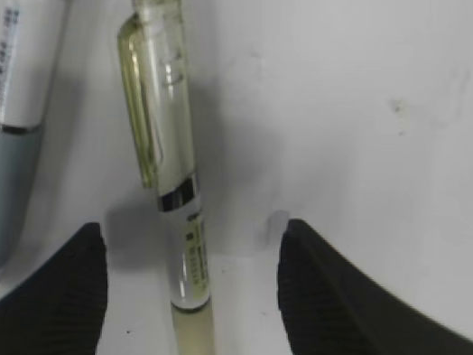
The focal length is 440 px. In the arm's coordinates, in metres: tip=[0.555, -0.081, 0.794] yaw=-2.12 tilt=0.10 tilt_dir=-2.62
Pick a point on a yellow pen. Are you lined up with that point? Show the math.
Yellow pen: pixel (175, 213)
Where the gripper would land: (190, 234)
Offset right in the picture ≈ -0.004 m
Offset up in the picture ≈ 0.013 m
Picture right, in the arm's axes = (cos(yaw), sin(yaw)) = (cos(-2.12), sin(-2.12)) = (-0.522, -0.853)
Picture up, in the arm's axes = (-sin(yaw), cos(yaw)) = (0.853, -0.522)
Move = offset right · picture right + offset up · picture up = -0.004 · (-0.522, -0.853) + 0.013 · (0.853, -0.522) = (0.013, -0.003) m
Target = tip + move = (0.555, -0.081) + (0.013, -0.003) = (0.568, -0.084) m
Length of the move = √(0.013² + (-0.003)²) = 0.013 m
Lined up (within 0.02 m)? 0.013 < 0.02, so yes
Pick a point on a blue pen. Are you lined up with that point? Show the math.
Blue pen: pixel (13, 123)
Where the gripper would land: (190, 234)
Offset right in the picture ≈ -0.039 m
Offset up in the picture ≈ 0.036 m
Picture right, in the arm's axes = (cos(yaw), sin(yaw)) = (cos(-2.12), sin(-2.12)) = (-0.522, -0.853)
Picture up, in the arm's axes = (-sin(yaw), cos(yaw)) = (0.853, -0.522)
Move = offset right · picture right + offset up · picture up = -0.039 · (-0.522, -0.853) + 0.036 · (0.853, -0.522) = (0.051, 0.014) m
Target = tip + move = (0.555, -0.081) + (0.051, 0.014) = (0.606, -0.067) m
Length of the move = √(0.051² + 0.014²) = 0.053 m
Lined up (within 0.02 m)? 0.053 ≥ 0.02, so no
